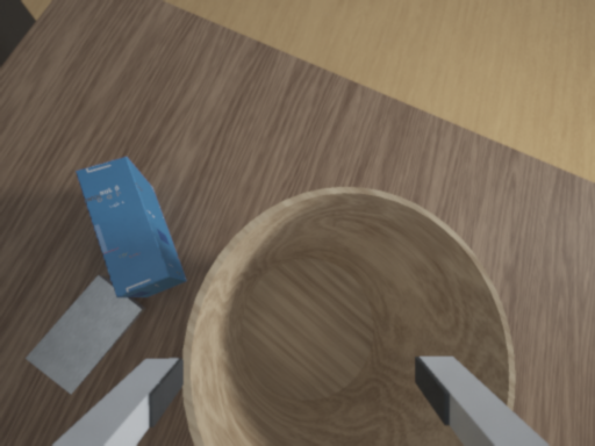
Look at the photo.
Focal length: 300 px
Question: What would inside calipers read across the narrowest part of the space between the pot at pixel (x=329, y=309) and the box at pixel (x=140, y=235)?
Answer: ~41 millimeters

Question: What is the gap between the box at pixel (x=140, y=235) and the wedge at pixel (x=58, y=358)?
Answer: ~8 millimeters

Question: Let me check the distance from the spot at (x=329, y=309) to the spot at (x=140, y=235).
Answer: ~175 millimeters

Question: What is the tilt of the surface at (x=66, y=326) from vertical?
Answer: ~82 deg

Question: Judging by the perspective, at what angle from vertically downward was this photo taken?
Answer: ~17 deg

